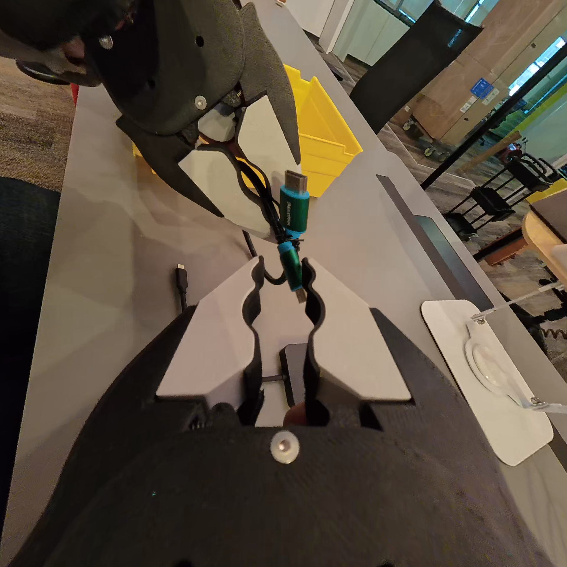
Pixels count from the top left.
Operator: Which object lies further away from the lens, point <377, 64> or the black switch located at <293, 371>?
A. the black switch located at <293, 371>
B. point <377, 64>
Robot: B
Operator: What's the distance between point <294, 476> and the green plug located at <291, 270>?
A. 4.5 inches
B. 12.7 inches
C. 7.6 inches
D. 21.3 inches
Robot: A
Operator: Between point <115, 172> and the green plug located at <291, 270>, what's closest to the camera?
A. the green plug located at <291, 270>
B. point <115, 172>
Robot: A
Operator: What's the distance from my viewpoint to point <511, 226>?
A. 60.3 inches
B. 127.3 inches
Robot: B
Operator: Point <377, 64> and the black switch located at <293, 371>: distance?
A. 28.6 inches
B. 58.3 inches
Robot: B
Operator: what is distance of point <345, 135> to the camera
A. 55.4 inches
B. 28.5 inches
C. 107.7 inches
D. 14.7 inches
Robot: D
